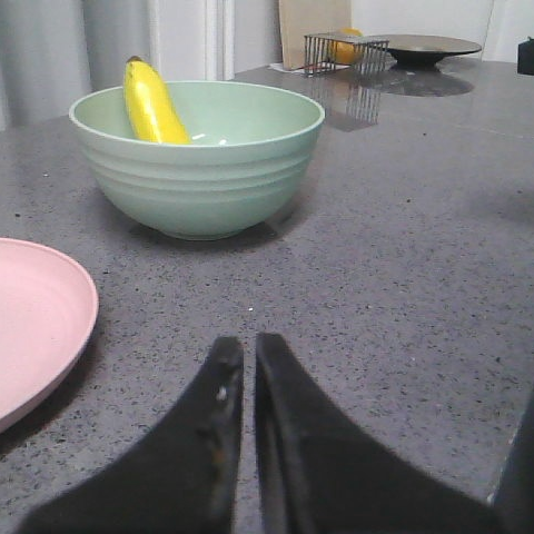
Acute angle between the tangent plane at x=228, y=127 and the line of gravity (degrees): 17°
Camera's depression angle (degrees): 30°
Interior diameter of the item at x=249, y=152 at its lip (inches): 7.6 inches
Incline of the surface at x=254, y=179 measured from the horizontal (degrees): 77°
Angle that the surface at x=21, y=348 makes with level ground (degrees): 3°
